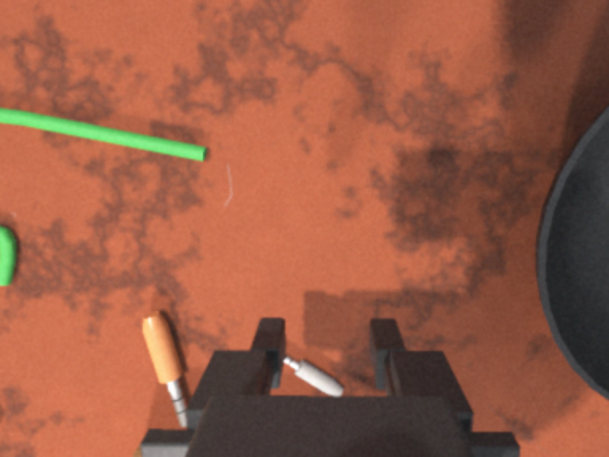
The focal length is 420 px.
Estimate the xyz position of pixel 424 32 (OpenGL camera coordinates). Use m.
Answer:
(0.056, 0.092, -0.191)

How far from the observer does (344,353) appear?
235mm

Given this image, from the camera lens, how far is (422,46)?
0.633 feet

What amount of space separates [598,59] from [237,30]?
0.560 ft

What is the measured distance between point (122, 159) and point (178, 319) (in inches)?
3.50

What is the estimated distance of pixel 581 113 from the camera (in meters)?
0.20

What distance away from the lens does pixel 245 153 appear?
0.685 ft

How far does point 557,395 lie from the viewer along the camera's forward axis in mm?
238

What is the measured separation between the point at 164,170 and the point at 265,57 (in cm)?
7.5

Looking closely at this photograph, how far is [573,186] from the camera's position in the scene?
0.645 ft

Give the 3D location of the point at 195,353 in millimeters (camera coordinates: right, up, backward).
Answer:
(-59, -68, -238)

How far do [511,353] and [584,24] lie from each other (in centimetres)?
16.9

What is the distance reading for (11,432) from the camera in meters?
0.26

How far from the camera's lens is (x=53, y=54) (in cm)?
20.0
